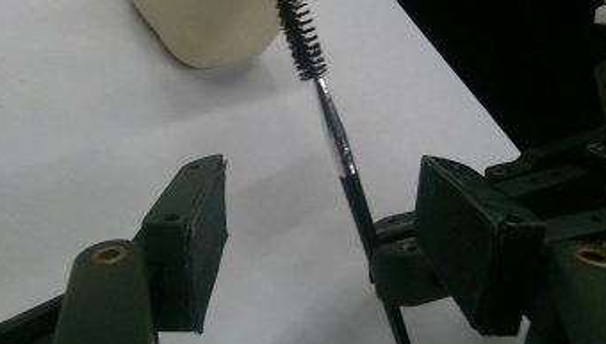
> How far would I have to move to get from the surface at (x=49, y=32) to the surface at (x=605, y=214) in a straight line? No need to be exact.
25 cm
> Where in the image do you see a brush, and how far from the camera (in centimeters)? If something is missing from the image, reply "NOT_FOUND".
(x=343, y=159), 12 cm
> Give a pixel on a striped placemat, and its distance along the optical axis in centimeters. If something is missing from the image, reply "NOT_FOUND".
NOT_FOUND
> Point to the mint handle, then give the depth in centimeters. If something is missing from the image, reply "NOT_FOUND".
NOT_FOUND
